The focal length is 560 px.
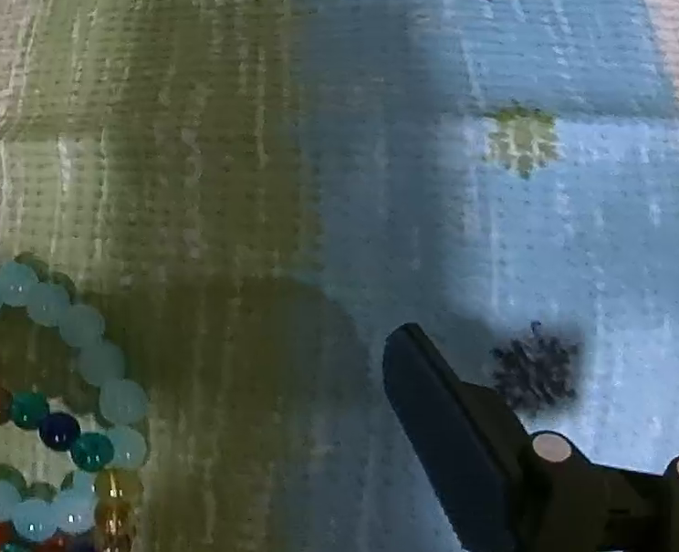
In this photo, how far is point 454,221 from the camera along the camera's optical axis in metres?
0.138

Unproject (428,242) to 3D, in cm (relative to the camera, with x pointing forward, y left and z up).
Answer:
(13.7, -2.2, 0.8)

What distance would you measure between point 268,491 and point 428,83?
0.363 feet

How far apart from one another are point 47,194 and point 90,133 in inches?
0.84

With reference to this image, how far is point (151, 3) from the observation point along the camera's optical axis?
5.90 inches

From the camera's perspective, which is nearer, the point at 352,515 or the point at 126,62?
the point at 352,515

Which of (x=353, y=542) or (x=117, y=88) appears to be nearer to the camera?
(x=353, y=542)

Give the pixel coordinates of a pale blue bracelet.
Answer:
[67, 320]

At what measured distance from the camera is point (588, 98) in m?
0.144

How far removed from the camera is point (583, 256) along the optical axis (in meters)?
0.136

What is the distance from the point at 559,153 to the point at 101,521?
0.488ft

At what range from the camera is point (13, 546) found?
0.118 meters

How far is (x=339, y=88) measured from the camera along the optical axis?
0.144 meters

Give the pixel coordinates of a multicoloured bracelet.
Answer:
[55, 432]

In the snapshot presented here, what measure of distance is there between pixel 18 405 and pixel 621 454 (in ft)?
0.490

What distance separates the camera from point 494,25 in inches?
5.82

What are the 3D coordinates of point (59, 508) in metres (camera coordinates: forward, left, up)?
(0.120, 0.065, -0.061)

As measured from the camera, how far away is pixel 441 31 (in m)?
0.148
